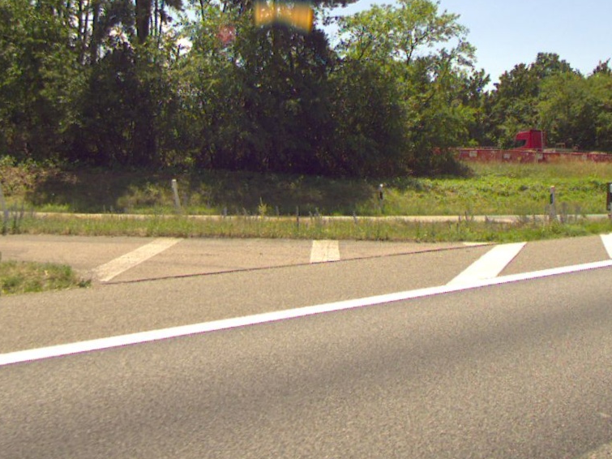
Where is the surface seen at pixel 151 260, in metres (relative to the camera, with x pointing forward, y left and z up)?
(11.57, 2.25, -0.43)

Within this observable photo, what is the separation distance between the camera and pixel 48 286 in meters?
9.29

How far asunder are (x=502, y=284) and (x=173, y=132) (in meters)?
24.7

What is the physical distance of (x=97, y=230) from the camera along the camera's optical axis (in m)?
15.8

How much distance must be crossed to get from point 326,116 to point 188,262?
23.1 metres

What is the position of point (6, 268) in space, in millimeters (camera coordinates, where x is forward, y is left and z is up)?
(9668, 3698, -466)

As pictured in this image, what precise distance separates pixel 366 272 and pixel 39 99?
26396mm

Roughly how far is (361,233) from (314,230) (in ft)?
3.12

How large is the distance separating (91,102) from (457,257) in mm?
22266

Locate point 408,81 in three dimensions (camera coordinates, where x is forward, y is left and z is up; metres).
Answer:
(38.60, -4.77, 6.78)

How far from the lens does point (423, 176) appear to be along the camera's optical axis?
35572 millimetres

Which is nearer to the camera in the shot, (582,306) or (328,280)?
(582,306)

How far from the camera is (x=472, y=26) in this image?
42.7m

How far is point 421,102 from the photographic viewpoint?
41.2 meters

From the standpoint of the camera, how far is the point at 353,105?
3740cm

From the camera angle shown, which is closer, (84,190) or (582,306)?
(582,306)

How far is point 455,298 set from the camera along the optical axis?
9242 millimetres

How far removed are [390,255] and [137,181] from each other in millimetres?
18645

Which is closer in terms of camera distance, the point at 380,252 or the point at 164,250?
the point at 164,250

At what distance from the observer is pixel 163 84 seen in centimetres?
3347

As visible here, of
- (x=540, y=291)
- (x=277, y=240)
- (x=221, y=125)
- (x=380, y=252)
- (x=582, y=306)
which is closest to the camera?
(x=582, y=306)

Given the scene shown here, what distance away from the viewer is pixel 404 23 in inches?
1505

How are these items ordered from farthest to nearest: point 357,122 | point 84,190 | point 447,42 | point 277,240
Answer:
point 447,42 > point 357,122 > point 84,190 > point 277,240
